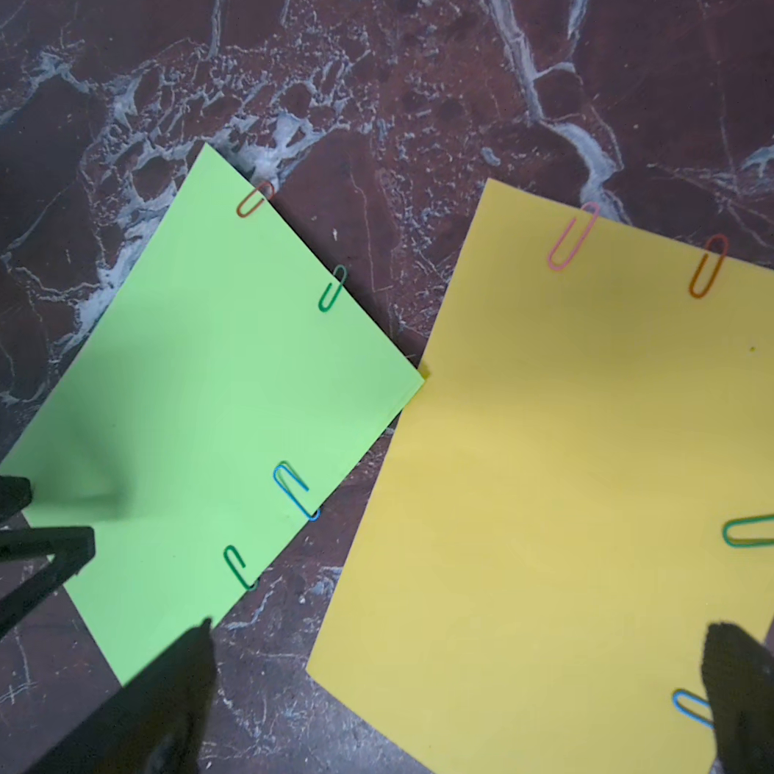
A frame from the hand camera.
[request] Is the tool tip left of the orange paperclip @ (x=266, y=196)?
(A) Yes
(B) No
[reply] (B)
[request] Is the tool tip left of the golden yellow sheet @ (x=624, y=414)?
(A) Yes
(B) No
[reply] (A)
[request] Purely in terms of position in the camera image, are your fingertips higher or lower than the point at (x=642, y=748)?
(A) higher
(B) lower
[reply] (A)
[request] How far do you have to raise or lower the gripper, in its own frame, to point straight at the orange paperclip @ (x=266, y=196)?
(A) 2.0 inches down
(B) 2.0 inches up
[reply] (B)
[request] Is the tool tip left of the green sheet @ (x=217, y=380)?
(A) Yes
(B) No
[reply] (B)
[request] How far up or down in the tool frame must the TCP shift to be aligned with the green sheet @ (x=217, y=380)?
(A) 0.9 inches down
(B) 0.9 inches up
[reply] (A)
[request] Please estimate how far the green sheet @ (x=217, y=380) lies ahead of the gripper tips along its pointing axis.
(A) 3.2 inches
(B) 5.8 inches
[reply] (B)
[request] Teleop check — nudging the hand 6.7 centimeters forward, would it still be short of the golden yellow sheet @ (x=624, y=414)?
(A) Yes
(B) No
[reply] (A)
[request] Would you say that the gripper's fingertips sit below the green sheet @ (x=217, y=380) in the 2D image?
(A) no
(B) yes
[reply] (B)
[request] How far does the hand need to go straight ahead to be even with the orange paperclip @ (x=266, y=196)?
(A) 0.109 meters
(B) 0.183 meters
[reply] (B)
